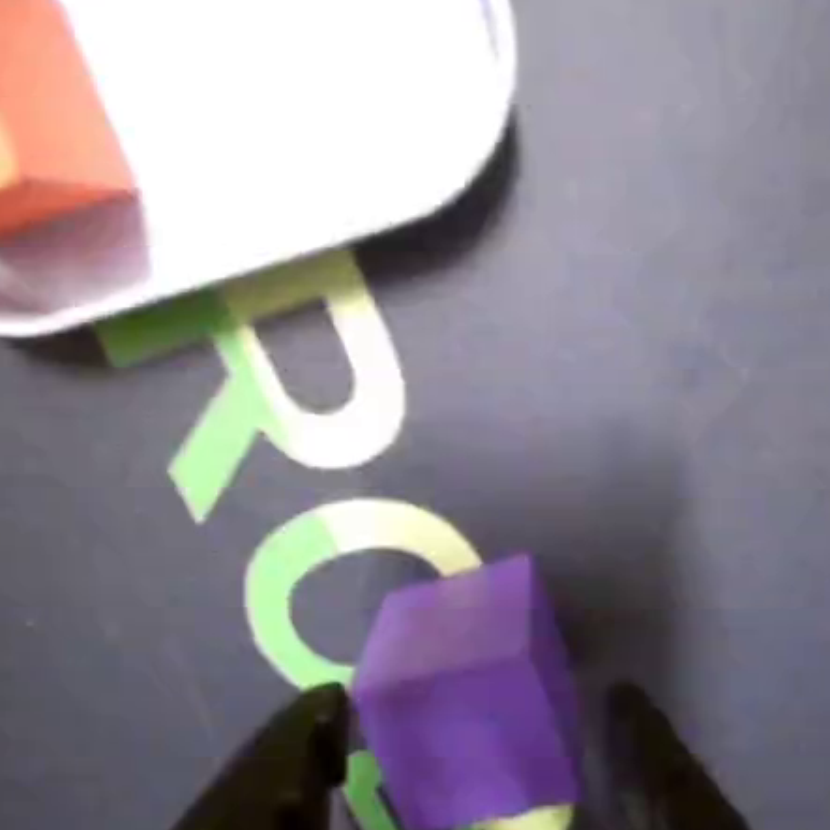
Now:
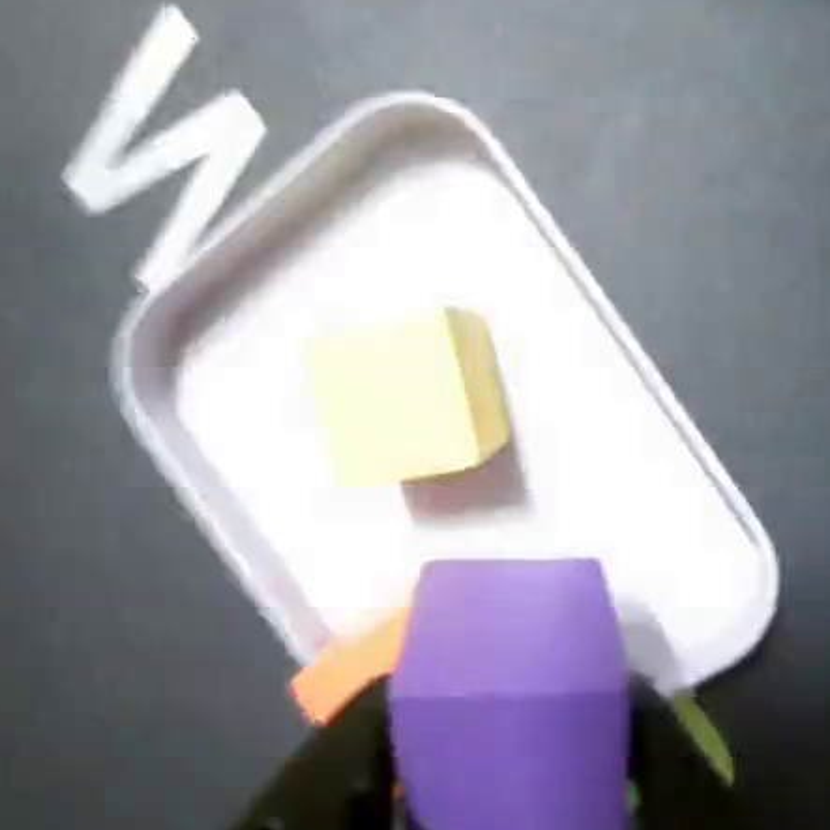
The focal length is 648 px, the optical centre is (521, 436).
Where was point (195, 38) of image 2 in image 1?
out of view
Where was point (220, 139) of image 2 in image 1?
out of view
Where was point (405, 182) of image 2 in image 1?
out of view
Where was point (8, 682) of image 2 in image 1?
out of view
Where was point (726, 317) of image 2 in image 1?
out of view
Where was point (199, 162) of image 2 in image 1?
out of view
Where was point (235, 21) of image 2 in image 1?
out of view
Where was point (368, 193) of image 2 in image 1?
out of view
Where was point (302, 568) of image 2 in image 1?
out of view
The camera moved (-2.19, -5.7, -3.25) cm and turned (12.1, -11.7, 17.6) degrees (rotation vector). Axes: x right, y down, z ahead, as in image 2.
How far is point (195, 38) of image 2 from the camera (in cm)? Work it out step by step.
Same point in image 1: out of view, so can't triangulate
Depth: about 12.3 cm
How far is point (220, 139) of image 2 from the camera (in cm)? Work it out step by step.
Same point in image 1: out of view, so can't triangulate
Depth: about 12.7 cm
